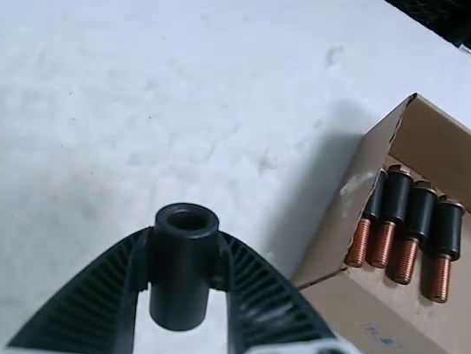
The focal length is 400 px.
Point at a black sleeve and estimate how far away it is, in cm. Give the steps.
Pixel: (183, 269)
Endpoints: (188, 204), (188, 329)
Size in the image = 329 − 204 = 125 px
Real size ≈ 4.1 cm
Depth = focal length × real size ÷ size in the image = 400 × 4.1 ÷ 125 = 13.1 cm
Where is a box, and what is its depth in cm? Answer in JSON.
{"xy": [331, 242], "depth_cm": 20.9}
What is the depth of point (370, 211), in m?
0.245
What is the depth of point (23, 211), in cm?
20.3
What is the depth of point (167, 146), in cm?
24.4
